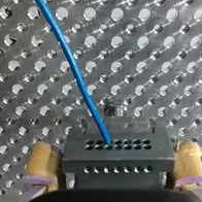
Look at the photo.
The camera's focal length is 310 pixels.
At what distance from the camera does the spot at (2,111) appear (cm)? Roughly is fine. 26 cm
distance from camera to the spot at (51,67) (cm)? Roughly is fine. 25 cm
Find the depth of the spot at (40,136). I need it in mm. 277 mm
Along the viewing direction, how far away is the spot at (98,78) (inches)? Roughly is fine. 10 in
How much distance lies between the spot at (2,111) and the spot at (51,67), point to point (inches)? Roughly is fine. 2 in
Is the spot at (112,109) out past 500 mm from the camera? no
